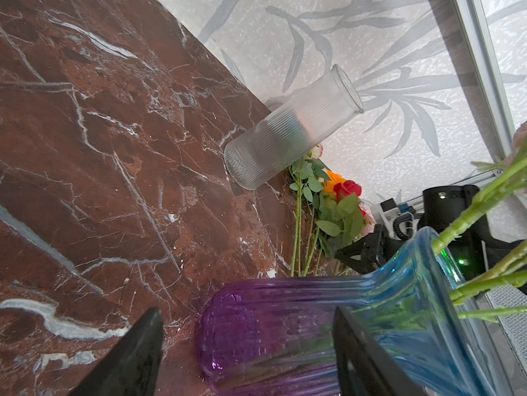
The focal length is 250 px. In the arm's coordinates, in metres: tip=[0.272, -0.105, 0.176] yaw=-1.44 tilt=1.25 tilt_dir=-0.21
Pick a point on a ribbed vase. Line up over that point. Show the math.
Ribbed vase: at (296, 331)
Where the gripper would land: (86, 354)
Gap right in the image ≈ 0.106 m
Gap up in the image ≈ 0.011 m
Image right, in the arm's axes = (cos(yaw), sin(yaw)) = (cos(-1.44), sin(-1.44)) = (0.130, -0.991)
Image up, in the arm's axes = (-sin(yaw), cos(yaw)) = (0.991, 0.130)
Move = gap right × image right + gap up × image up = 0.106 × (0.130, -0.991) + 0.011 × (0.991, 0.130) = (0.025, -0.104) m
Goal = tip + move = (0.272, -0.105) + (0.025, -0.104) = (0.297, -0.209) m
Distance to move = √(0.025² + (-0.104)²) = 0.107 m
Lined up already (within 0.02 m)? 0.107 ≥ 0.02, so no
